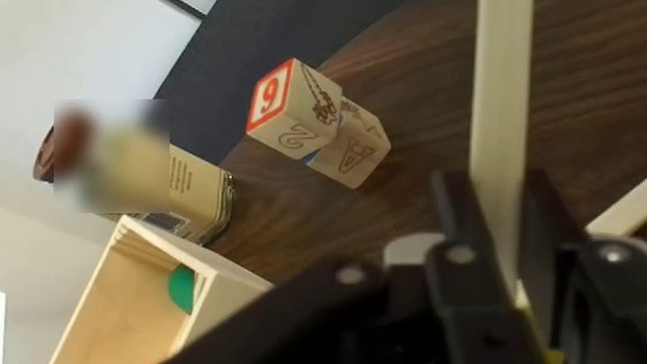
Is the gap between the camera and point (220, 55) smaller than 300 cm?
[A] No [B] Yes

B

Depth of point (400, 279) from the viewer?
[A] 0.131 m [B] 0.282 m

A

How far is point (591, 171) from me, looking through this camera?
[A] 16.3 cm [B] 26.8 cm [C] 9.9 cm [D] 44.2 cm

B

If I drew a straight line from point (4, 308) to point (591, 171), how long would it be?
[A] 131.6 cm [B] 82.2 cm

A

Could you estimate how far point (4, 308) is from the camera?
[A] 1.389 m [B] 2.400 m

A

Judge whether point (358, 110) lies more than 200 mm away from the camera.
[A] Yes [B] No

A

